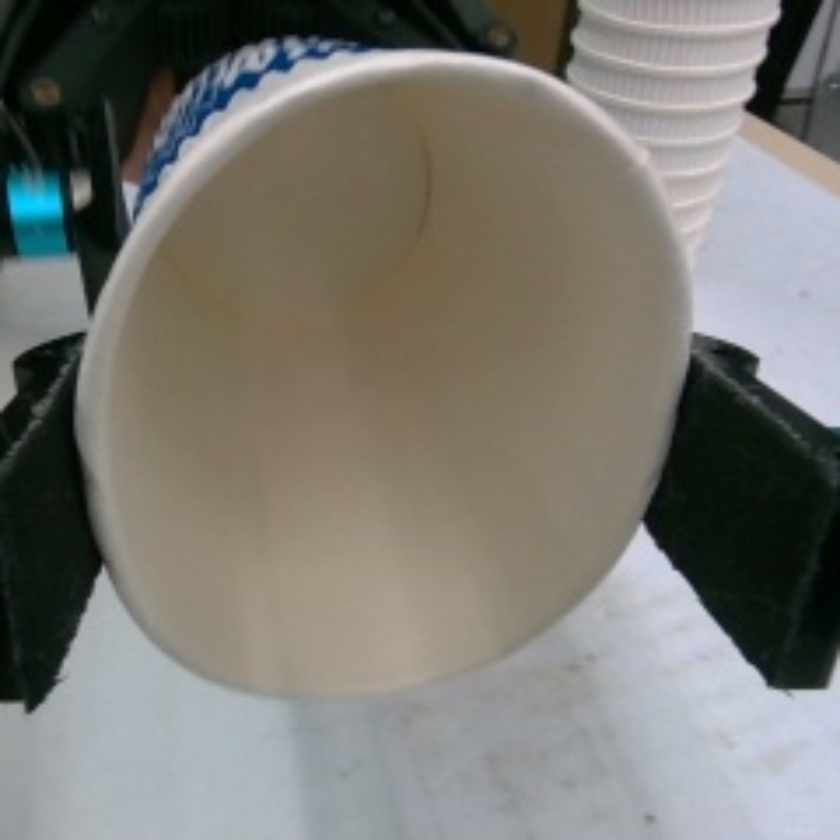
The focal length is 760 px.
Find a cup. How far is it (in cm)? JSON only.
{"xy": [383, 358], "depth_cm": 16.4}
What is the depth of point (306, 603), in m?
0.124
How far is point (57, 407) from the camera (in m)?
0.088
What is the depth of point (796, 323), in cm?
36.8
